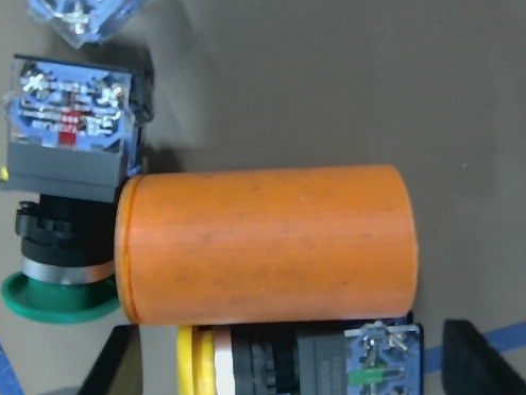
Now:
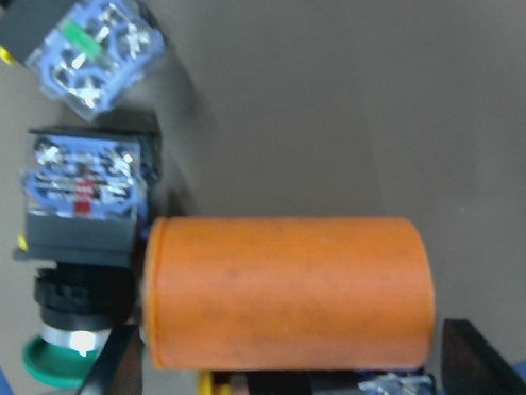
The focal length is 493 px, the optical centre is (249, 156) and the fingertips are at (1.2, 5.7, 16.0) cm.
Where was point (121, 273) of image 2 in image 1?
[106, 207]
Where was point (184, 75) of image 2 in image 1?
[181, 11]
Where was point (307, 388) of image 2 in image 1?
[292, 334]
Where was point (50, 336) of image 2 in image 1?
[31, 271]
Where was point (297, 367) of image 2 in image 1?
[279, 320]
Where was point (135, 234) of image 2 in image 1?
[121, 169]
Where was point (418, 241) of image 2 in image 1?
[404, 195]
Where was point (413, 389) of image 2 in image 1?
[400, 337]
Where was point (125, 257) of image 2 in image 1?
[110, 191]
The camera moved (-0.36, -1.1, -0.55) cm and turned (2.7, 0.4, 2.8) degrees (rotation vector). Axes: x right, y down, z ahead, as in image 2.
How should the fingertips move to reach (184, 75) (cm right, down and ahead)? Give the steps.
Match in image 1: (181, 11)
Lens distortion: small
Without the rotation = (181, 11) rotated by (-2.7, -0.4, -2.8) degrees = (172, 39)
Disparity in y = 39 - 75 = -36 px
Pixels from centre = 39 - 156 = -117 px
Depth = (focal length · move down - pixels from centre · move ahead) / disparity = (493 · (-1.1) - (-117) · (-0.55)) / (-36) = (-542.3 - 64.35) / (-36) = -606.65 / (-36) = 16.9 cm
Right of the camera = (x - centre x) · depth / focal length = (184 - 249) · 16.9 / 493 = -2.2 cm
Down from the camera = (y - centre y) · depth / focal length = (75 - 156) · 16.9 / 493 = -2.8 cm
Offset = (right, down, depth) - fingertips = (-2.2, -2.8, 16.9) - (1.2, 5.7, 16.0) = (-3.4, -8.5, 0.9) cm
Between the fingers? no
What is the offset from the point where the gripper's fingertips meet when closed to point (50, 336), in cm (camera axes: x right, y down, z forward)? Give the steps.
Match in image 1: (31, 271)
Lens distortion: small
Without the rotation = (31, 271) rotated by (-2.7, -0.4, -2.8) degrees = (31, 307)
Disparity in y = 307 - 336 = -29 px
Pixels from centre = 307 - 156 = 151 px
Depth = (focal length · move down - pixels from centre · move ahead) / disparity = (493 · (-1.1) - 151 · (-0.55)) / (-29) = (-542.3 - (-83.05)) / (-29) = -459.25 / (-29) = 15.8 cm
Right of the camera = (x - centre x) · depth / focal length = (50 - 249) · 15.8 / 493 = -6.4 cm
Down from the camera = (y - centre y) · depth / focal length = (336 - 156) · 15.8 / 493 = 5.8 cm
Offset = (right, down, depth) - fingertips = (-6.4, 5.8, 15.8) - (1.2, 5.7, 16.0) = (-7.6, 0.1, -0.2) cm
Between the fingers? no
